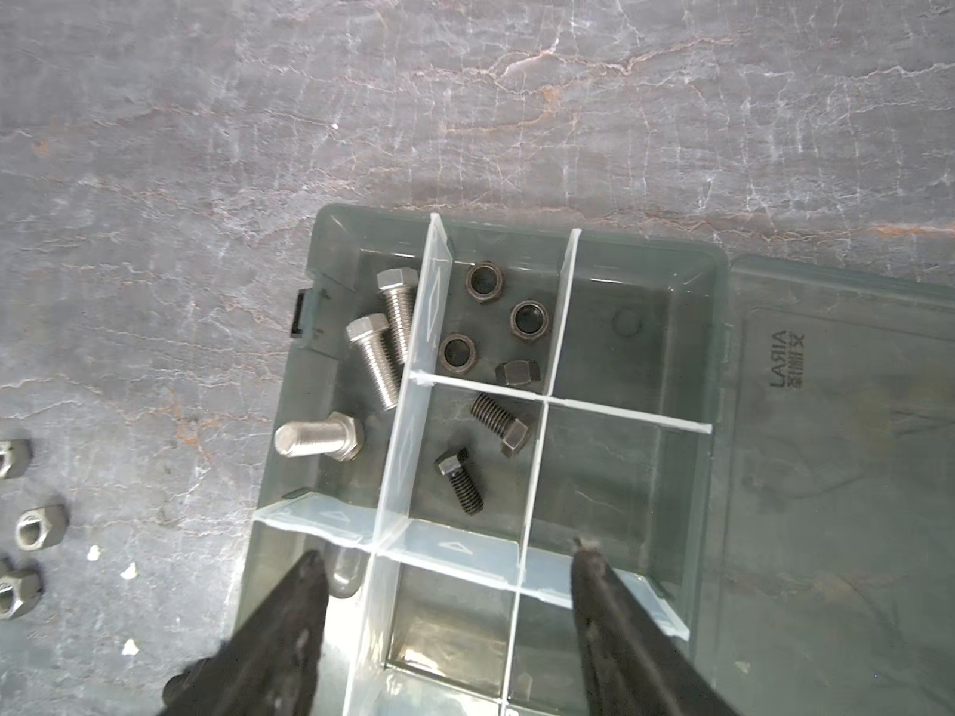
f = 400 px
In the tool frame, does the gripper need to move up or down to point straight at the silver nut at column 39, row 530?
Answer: Move the gripper down.
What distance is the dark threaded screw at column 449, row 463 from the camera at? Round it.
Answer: Somewhere near 21 centimetres.
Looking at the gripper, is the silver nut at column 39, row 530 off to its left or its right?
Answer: From what I can see, left.
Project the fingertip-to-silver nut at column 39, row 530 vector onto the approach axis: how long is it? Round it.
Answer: Looks like 12 centimetres.
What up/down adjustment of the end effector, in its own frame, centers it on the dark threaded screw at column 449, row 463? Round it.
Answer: It's 6 centimetres down in the gripper's frame.
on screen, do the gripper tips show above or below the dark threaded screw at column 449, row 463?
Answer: The gripper tips appear below the dark threaded screw at column 449, row 463 in the image.
